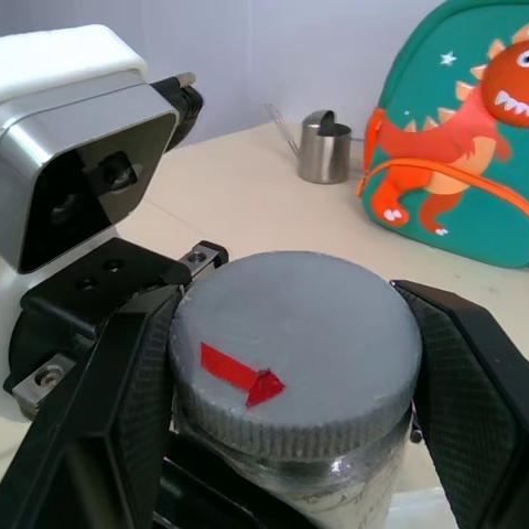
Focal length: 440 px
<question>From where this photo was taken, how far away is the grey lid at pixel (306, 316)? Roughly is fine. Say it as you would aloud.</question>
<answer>nine centimetres</answer>
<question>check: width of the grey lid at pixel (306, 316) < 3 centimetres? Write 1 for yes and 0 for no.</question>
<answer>0</answer>
